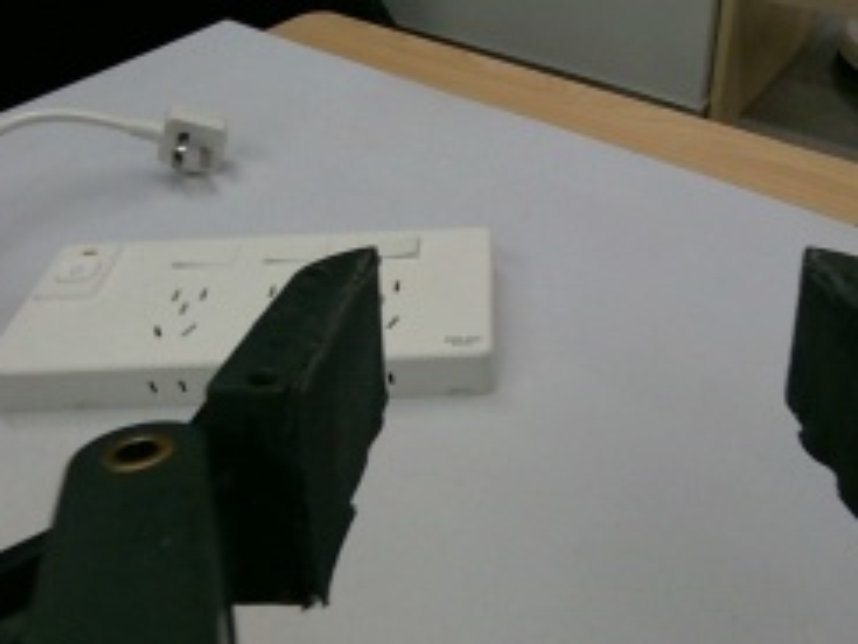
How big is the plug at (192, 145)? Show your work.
Actual size: about 3.8 cm
Opposite edges: (188, 173), (198, 111)
Apparent size = sqrt((198 - 188)^2 + (173 - 111)^2) = 63 px
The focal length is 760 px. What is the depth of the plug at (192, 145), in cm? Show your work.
Distance = focal length * actual size / apparent size = 760 * 3.8 / 63 = 45.8 cm
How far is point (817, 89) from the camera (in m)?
1.817
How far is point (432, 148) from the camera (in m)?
0.483
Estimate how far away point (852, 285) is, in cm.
8.8
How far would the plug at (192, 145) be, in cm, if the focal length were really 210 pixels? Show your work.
Distance = focal length * actual size / apparent size = 210 * 3.8 / 63 = 12.7 cm
